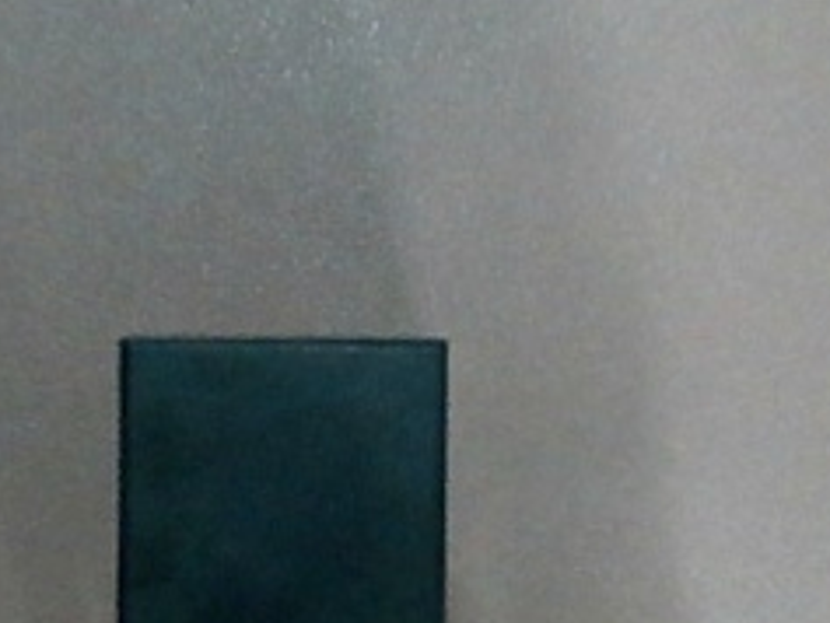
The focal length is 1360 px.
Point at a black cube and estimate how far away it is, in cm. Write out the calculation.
Location: (281, 456)
Edges: (122, 501), (444, 505)
Size in pixels = √((444 - 122)² + (505 - 501)²) = 322 px
True size ≈ 3.2 cm
Distance from the camera = focal length · true size / size in pixels = 1360 · 3.2 / 322 = 13.5 cm
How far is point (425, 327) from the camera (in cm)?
17.6
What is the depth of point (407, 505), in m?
0.136
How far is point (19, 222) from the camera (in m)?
0.174
